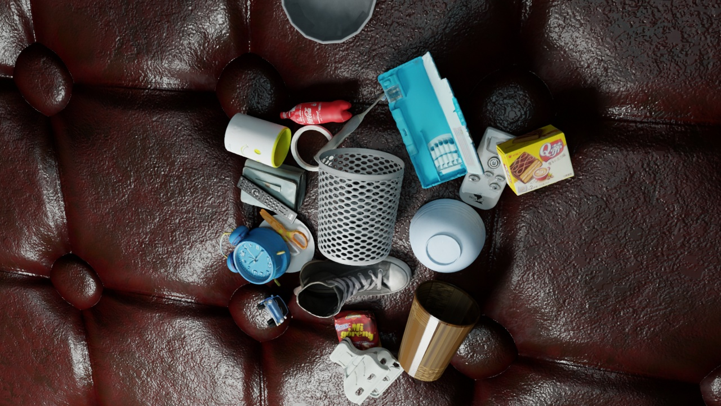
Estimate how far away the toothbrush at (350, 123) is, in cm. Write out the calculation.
Edges: (316, 161), (384, 93)
True size across the view ≈ 18.3 cm
Apparent size = √((384 − 316)² + (161 − 93)²) = 96 px
Focal length ≈ 520 px
Depth = focal length × true size ÷ apparent size = 520 × 18.3 ÷ 96 = 99.1 cm
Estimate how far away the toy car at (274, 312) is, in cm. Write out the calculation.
Edges: (266, 297), (282, 322)
True size across the view ≈ 6.5 cm
Apparent size = √((282 − 266)² + (322 − 297)²) = 30 px
Depth = focal length × true size ÷ apparent size = 520 × 6.5 ÷ 30 = 112.7 cm
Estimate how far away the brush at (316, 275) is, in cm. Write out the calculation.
Edges: (293, 293), (332, 273)
True size across the view ≈ 9.4 cm
Apparent size = √((332 − 293)² + (293 − 273)²) = 44 px
Depth = focal length × true size ÷ apparent size = 520 × 9.4 ÷ 44 = 111.1 cm
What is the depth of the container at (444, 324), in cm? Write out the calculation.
Edges: (459, 288), (404, 370)
True size across the view ≈ 19.9 cm
Apparent size = √((459 − 404)² + (370 − 288)²) = 99 px
Depth = focal length × true size ÷ apparent size = 520 × 19.9 ÷ 99 = 104.5 cm
